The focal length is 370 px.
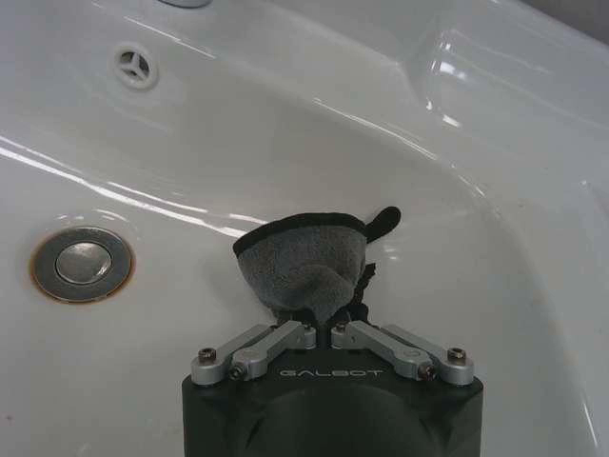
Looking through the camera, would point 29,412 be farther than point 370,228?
No

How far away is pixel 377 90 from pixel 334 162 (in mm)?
59

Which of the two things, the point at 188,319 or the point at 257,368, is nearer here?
the point at 257,368

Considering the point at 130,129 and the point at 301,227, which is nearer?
the point at 301,227

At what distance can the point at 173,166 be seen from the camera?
10.25 inches

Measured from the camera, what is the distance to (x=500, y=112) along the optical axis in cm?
27.9

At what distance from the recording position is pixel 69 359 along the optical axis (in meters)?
0.21

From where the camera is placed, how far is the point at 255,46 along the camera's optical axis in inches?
9.13

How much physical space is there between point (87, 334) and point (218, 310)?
0.08 m

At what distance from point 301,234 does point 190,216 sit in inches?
4.06

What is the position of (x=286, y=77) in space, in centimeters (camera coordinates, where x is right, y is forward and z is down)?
(-0.7, 22.9, -9.5)

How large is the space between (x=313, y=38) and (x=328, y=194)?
0.365ft

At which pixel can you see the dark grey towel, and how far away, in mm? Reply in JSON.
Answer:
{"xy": [303, 263], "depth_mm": 197}

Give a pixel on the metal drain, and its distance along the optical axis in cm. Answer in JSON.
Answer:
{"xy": [81, 263], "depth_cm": 24.5}

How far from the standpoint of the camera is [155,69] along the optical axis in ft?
0.74

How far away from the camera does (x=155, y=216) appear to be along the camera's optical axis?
10.39 inches

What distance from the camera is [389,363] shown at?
0.13 metres

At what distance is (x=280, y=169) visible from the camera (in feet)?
0.85

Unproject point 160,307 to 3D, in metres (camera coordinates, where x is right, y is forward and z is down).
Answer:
(-0.092, 0.245, 0.051)
